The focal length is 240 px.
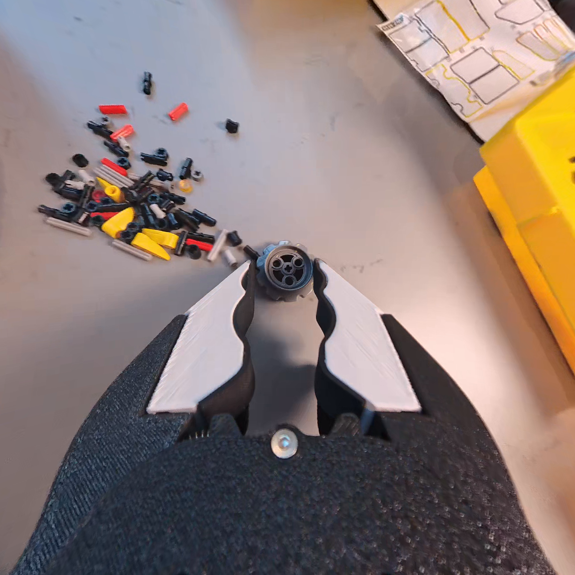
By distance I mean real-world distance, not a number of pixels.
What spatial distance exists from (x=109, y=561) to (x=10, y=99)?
26.2 cm

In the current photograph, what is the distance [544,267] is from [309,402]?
175mm

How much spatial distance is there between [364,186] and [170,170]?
0.143m

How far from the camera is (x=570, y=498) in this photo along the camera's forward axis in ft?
0.499

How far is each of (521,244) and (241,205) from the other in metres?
0.208

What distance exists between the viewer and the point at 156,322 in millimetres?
142

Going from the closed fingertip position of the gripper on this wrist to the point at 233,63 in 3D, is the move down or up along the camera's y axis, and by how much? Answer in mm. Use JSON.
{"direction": "up", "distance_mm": 169}

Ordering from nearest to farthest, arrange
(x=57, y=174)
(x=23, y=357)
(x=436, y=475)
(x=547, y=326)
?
1. (x=436, y=475)
2. (x=23, y=357)
3. (x=57, y=174)
4. (x=547, y=326)

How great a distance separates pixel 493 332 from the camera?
17.3 cm

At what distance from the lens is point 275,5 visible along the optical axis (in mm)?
222

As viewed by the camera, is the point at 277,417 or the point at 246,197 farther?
the point at 246,197

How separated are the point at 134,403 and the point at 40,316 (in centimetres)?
12.1

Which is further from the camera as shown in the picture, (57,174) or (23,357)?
(57,174)

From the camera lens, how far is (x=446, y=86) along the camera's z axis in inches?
8.72

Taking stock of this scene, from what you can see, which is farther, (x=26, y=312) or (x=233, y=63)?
(x=233, y=63)

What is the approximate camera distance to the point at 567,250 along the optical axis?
0.144 m

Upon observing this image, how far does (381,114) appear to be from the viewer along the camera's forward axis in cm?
20.9

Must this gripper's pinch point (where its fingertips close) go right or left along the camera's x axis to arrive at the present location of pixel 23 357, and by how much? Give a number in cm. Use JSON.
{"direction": "left", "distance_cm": 14.0}

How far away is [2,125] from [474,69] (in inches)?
14.89

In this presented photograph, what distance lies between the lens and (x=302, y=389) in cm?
14.5

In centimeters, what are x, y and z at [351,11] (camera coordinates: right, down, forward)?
(6.3, -27.0, 23.6)

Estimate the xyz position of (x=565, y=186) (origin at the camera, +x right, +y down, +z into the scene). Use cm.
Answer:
(16.9, -6.2, 14.7)

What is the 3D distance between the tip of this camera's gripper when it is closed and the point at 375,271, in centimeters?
6.6

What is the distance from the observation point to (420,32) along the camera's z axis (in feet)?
0.756

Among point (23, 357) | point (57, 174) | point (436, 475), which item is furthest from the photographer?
point (57, 174)

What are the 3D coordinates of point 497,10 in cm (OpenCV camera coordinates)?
(20.2, -26.6, 23.2)

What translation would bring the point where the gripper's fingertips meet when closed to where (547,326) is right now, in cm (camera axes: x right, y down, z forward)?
(19.5, 4.4, 2.8)
